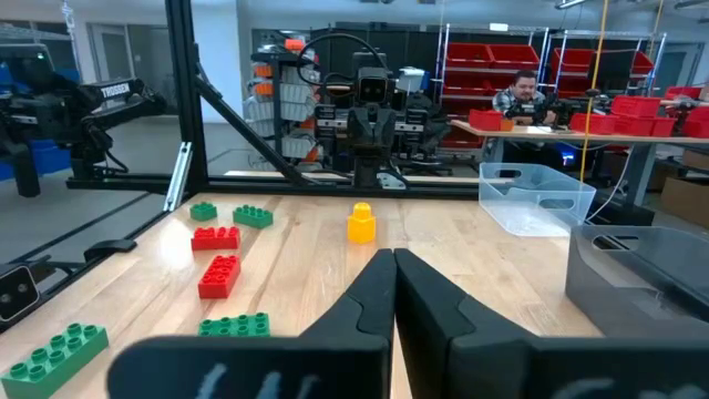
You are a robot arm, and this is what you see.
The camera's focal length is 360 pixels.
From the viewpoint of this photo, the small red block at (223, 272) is 42.0 cm away.
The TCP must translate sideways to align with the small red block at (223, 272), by 16.5 cm left.
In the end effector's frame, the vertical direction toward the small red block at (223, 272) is down.
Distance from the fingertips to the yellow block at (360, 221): 43.5 cm.
